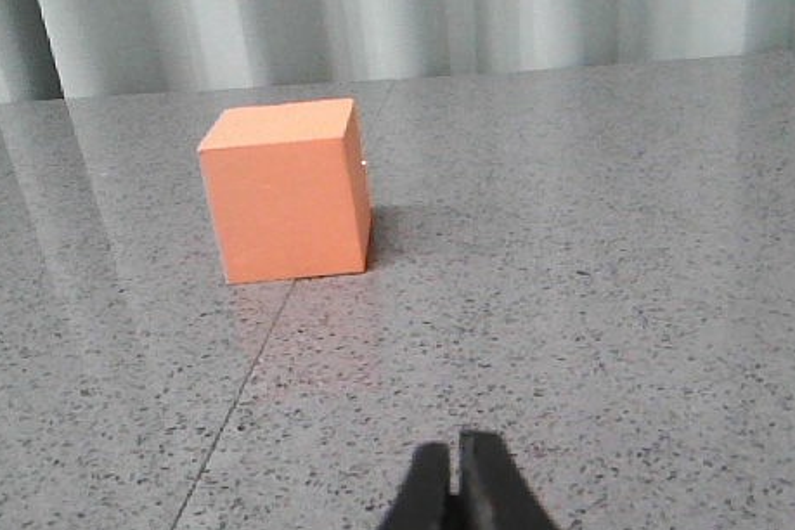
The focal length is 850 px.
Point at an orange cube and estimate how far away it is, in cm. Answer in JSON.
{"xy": [286, 187], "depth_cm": 35.7}
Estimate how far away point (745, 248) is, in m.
0.362
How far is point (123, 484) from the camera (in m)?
0.257
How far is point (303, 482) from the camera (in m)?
0.250
